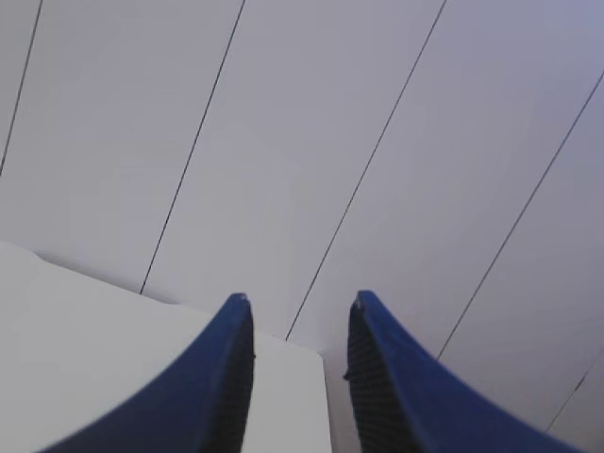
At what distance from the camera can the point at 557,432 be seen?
1.34 meters

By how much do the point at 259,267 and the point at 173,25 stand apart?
59.1cm

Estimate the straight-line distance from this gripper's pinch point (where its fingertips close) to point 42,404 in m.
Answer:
0.86

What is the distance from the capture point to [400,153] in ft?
3.54

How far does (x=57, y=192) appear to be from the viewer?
1115 millimetres

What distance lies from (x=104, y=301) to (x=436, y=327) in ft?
2.76

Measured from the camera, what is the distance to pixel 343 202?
43.98 inches

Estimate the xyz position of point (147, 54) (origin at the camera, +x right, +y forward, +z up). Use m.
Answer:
(-0.337, 1.010, 0.333)

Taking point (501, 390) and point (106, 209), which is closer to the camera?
point (106, 209)

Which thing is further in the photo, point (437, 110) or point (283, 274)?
point (283, 274)

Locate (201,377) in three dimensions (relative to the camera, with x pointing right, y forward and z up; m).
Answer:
(-0.017, 0.079, -0.029)

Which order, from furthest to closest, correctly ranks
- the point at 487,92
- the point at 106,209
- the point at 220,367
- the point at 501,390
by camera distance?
the point at 501,390, the point at 106,209, the point at 487,92, the point at 220,367

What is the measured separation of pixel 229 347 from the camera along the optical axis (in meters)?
0.09

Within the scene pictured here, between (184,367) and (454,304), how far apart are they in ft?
4.00

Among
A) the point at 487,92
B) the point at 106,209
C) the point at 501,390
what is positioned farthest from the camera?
the point at 501,390

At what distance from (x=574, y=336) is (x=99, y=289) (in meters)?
1.23

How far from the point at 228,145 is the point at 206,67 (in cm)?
17.7

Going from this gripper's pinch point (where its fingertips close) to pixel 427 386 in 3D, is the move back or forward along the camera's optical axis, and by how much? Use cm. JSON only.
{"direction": "back", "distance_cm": 4.4}

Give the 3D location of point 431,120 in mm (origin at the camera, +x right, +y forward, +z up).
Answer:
(290, 1052, 199)

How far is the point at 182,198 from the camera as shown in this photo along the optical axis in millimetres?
1113

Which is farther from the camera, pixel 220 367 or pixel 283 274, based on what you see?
pixel 283 274

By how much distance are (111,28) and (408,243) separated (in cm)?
83.1

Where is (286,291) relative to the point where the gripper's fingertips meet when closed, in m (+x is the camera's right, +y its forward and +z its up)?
(-0.043, 1.076, -0.190)

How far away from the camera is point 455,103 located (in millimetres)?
1039

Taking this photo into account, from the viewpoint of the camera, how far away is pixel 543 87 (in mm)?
1025

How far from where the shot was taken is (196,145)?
1073mm

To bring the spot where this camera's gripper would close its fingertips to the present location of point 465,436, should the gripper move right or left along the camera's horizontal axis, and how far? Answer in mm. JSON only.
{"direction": "right", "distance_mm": 23}
